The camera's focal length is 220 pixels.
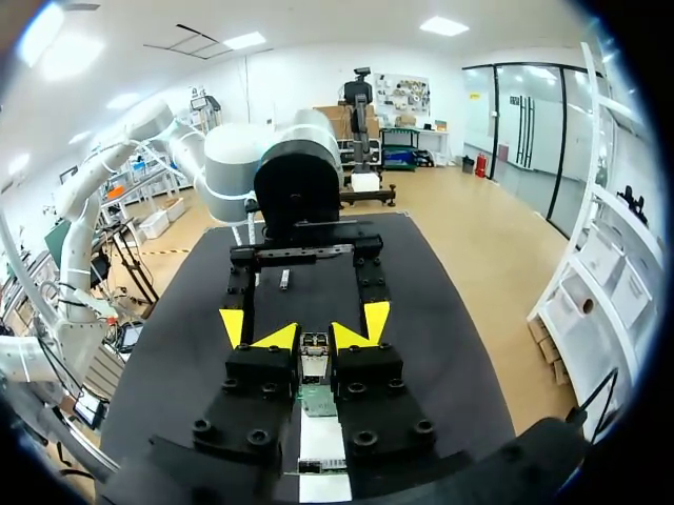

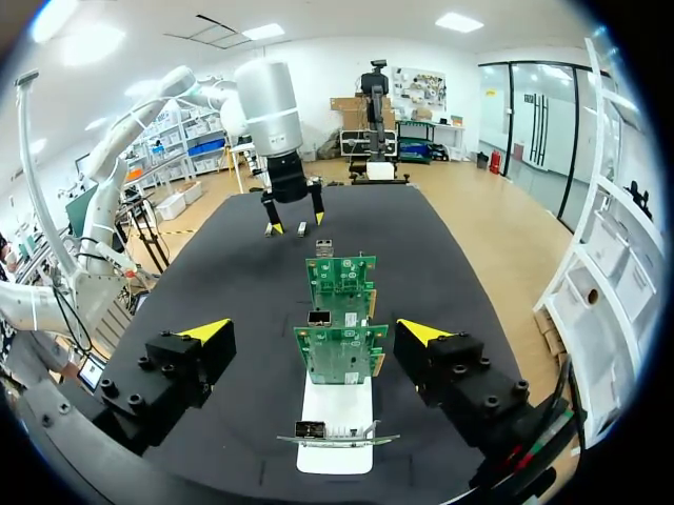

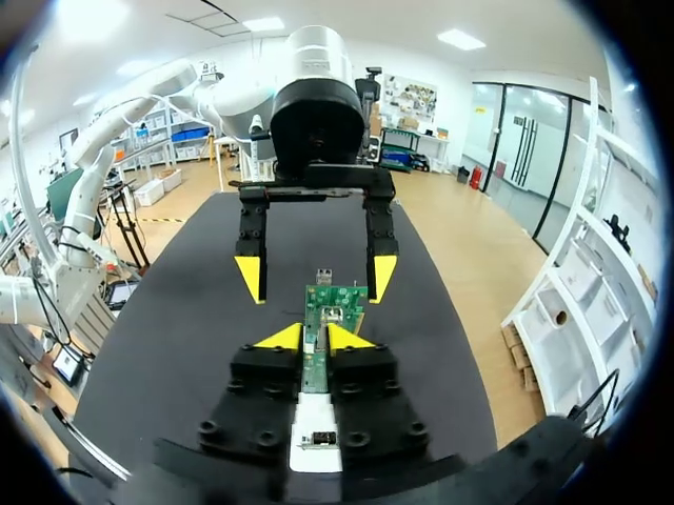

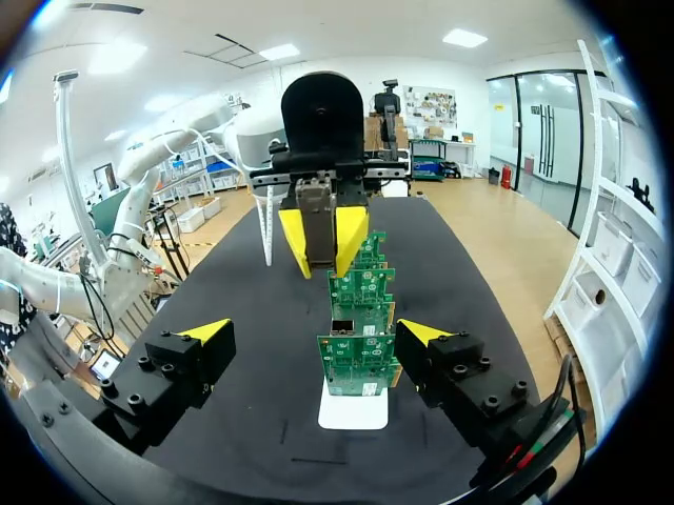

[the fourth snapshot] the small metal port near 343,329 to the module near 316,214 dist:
0.09 meters
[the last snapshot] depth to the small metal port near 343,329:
0.15 meters
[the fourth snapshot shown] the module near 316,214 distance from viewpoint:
0.09 meters
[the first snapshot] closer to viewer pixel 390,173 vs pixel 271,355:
Pixel 271,355
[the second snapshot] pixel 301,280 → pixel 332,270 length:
0.19 meters
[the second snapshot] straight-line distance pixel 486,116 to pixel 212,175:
5.89 meters
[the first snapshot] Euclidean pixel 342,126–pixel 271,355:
3.56 meters
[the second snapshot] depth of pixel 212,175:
4.06 meters
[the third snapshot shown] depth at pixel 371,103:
1.94 meters
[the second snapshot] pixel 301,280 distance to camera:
0.39 meters
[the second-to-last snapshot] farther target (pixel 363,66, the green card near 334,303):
Pixel 363,66
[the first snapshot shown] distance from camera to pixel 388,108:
3.42 meters
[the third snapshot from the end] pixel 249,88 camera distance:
0.30 meters
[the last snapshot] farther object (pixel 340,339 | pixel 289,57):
Pixel 289,57
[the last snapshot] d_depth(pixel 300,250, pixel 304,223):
0.02 meters
